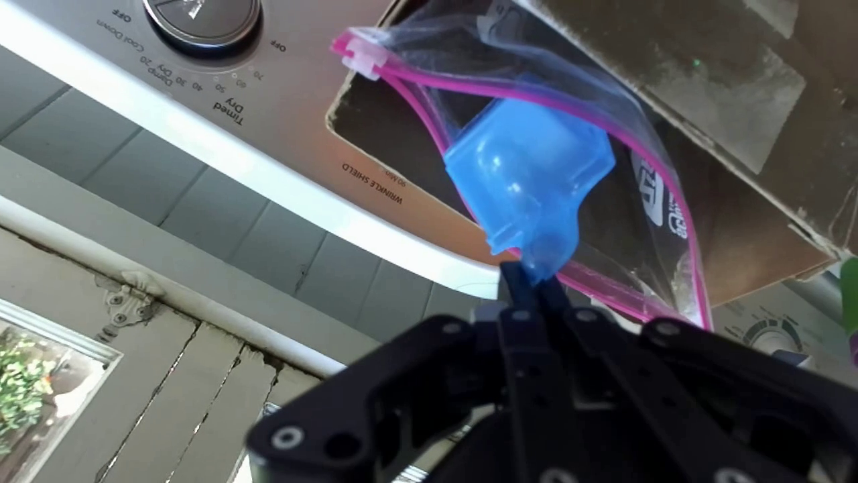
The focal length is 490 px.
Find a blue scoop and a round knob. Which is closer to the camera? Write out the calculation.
Blue scoop: pixel (528, 158), depth ≈ 15.4 cm
Round knob: pixel (206, 27), depth ≈ 30.8 cm
Comparison: 15.4 < 30.8
Answer: blue scoop
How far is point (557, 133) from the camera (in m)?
0.153
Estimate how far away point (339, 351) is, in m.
0.531
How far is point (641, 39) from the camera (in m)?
0.189
